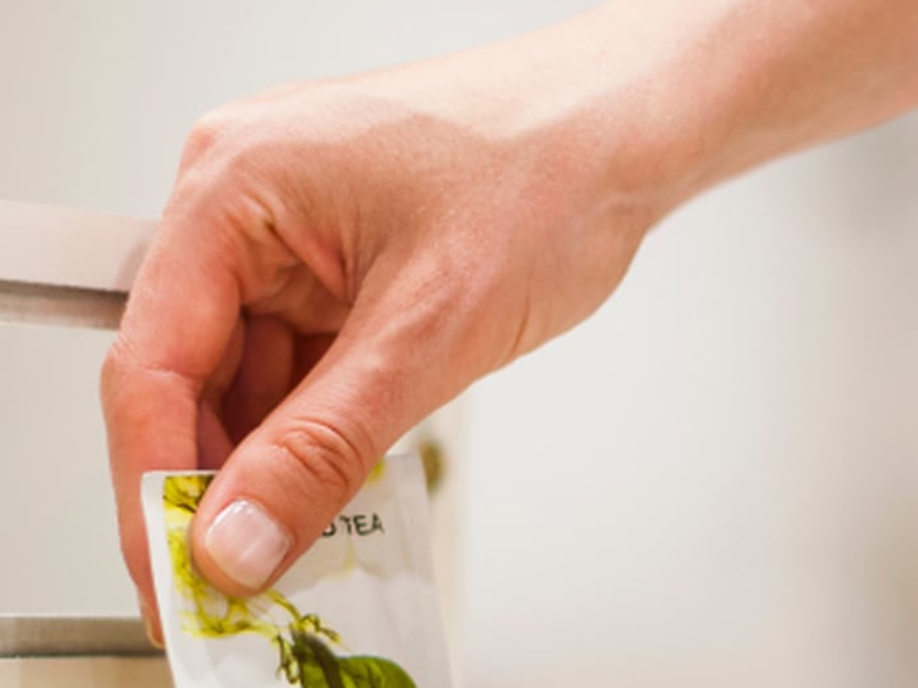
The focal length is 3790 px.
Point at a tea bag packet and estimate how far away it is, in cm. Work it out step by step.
Position in the image: (308, 621)
Endpoints: (159, 616), (444, 626)
Apparent size = √((444 - 159)² + (626 - 616)²) = 285 px
True size ≈ 6.0 cm
Depth = focal length · true size / apparent size = 3790 · 6.0 / 285 = 79.8 cm
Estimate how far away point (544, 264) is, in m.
0.80
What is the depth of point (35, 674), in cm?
81.4
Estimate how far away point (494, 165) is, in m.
0.80
